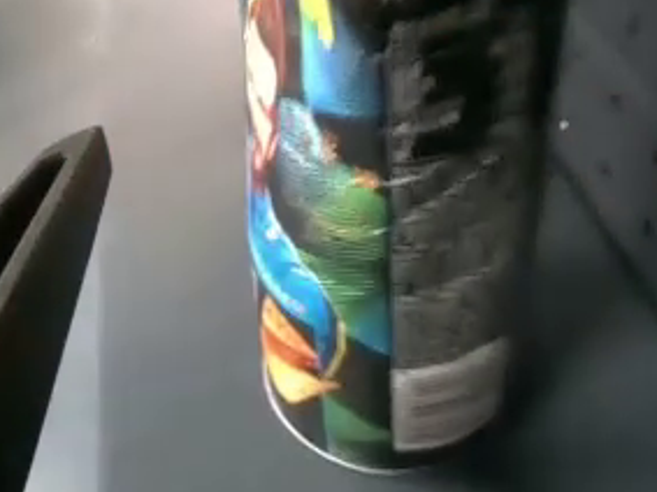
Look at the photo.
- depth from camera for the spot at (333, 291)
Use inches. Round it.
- ~5 inches
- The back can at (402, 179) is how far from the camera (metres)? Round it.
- ~0.12 metres
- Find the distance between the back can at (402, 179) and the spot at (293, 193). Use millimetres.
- ~21 millimetres
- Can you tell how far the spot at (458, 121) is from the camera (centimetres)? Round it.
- ~11 centimetres
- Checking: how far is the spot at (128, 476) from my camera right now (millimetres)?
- ~180 millimetres
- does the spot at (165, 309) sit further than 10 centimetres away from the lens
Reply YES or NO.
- YES
